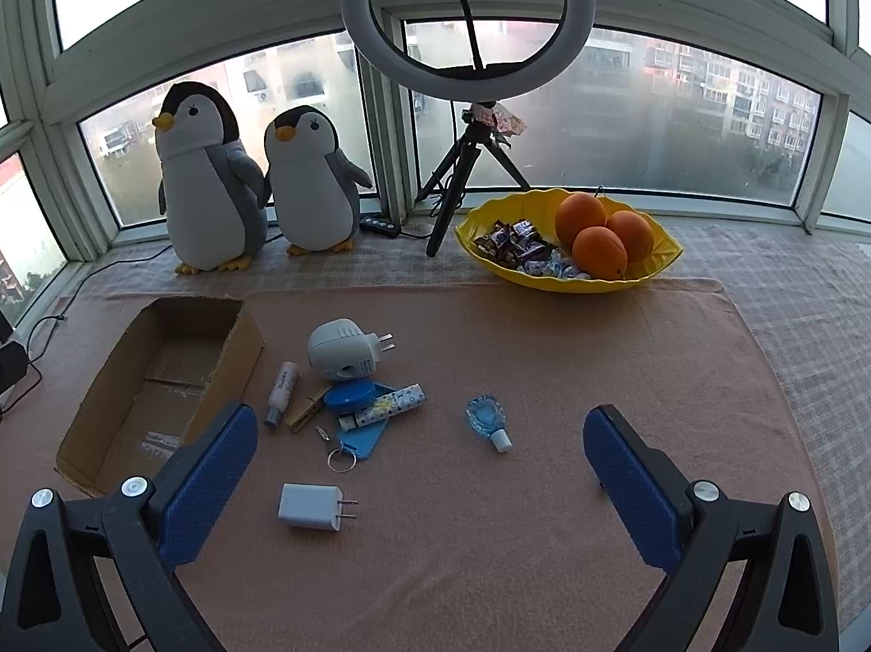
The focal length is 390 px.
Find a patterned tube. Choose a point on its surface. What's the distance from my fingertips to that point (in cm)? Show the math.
Where the fingertips would meet: pixel (422, 401), depth ≈ 12.9 cm
Patterned tube: pixel (383, 407), depth ≈ 34.3 cm
Forward = object depth − fingertip depth = 34.3 − 12.9 = 21.4 cm
Right of the fingertips ≈ -3.3 cm
Down from the fingertips ≈ 6.6 cm
Straight-line distance = √(forward² + right² + down²) = √(21.4² + (-3.3)² + 6.6²) = 22.6 cm
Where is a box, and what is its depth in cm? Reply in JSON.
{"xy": [160, 391], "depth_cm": 38.1}
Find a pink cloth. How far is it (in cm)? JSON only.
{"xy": [512, 548], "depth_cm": 24.8}
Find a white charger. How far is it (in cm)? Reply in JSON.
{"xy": [314, 507], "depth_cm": 26.6}
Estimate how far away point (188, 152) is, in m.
0.462
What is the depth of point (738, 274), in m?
0.454
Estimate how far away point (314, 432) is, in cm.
34.4
